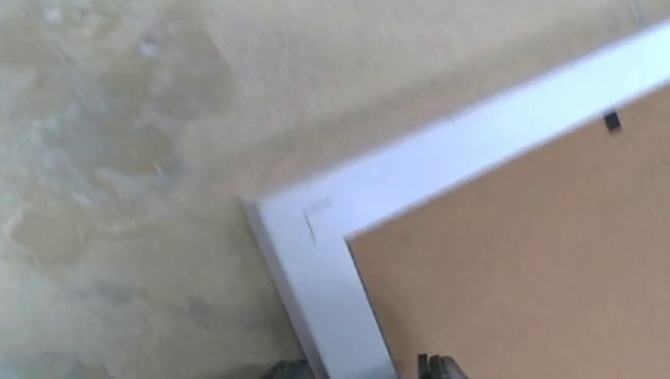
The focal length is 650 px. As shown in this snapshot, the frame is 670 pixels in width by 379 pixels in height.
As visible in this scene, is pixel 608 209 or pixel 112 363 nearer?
pixel 112 363

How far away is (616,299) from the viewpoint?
7.17 inches

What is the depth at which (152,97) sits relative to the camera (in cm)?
14.1

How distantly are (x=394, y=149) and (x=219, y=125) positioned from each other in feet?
0.128

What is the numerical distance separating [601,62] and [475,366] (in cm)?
8.8

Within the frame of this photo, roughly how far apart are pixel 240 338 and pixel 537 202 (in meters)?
0.084

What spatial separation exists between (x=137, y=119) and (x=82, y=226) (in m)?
0.025

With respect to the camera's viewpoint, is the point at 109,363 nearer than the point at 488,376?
Yes

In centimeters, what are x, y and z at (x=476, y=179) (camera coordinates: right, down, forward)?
(3.6, -0.2, 16.3)

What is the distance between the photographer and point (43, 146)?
0.440 feet

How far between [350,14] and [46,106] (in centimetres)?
6.8

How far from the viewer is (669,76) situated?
0.182 meters

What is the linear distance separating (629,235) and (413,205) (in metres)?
0.073

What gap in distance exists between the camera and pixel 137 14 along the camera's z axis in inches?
5.49

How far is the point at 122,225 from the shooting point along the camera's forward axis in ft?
0.458

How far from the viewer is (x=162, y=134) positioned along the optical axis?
0.142m

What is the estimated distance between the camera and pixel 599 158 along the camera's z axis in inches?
6.95

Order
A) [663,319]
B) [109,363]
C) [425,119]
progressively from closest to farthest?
[109,363] → [425,119] → [663,319]

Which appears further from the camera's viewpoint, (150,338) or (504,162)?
(504,162)

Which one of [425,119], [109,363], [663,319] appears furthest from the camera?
[663,319]

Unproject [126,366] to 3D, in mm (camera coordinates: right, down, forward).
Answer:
(-44, 38, 141)

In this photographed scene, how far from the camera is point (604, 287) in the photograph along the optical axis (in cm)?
18.0

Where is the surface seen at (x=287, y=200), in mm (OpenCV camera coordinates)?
(-10, 3, 142)
